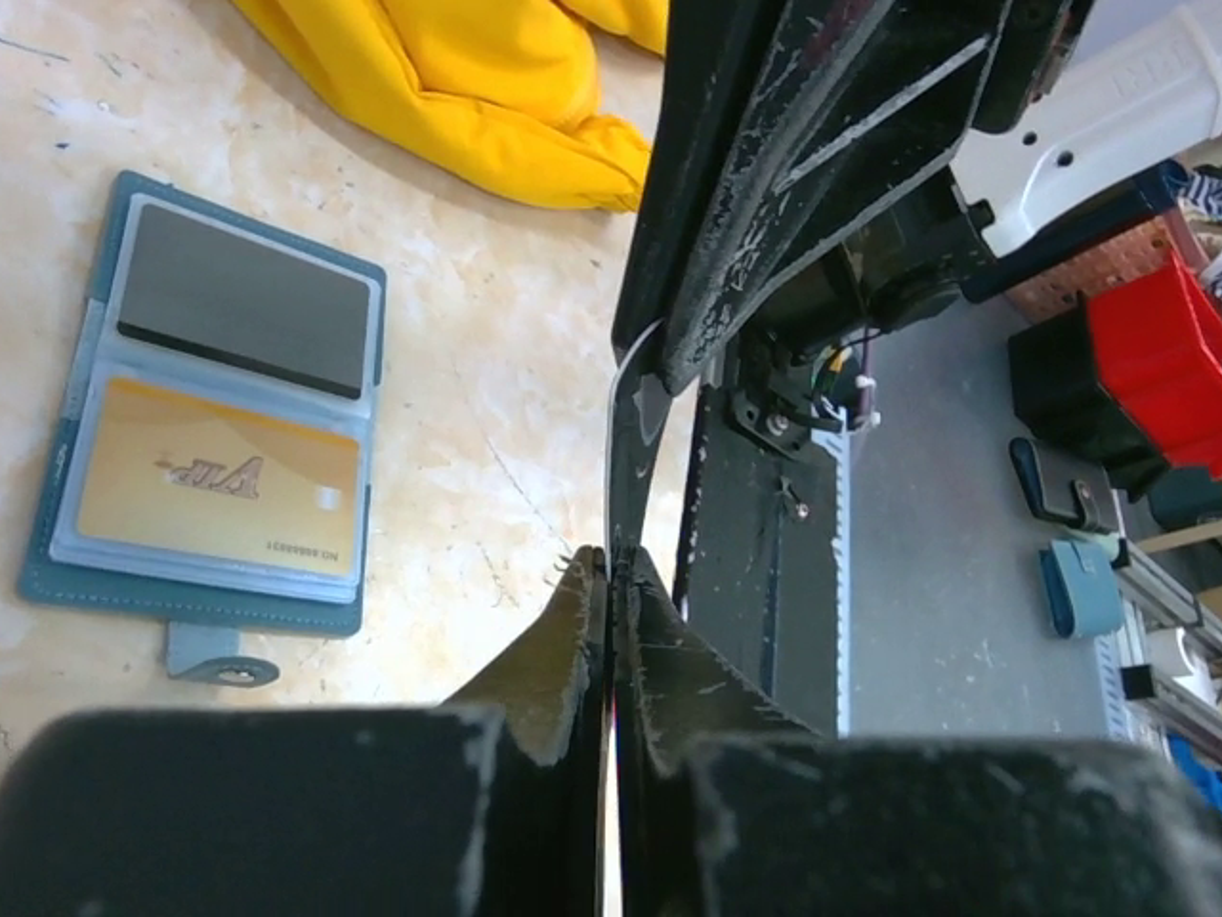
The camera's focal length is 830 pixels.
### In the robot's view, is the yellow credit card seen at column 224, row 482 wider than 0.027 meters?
yes

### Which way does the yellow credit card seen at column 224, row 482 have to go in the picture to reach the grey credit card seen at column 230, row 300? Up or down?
up

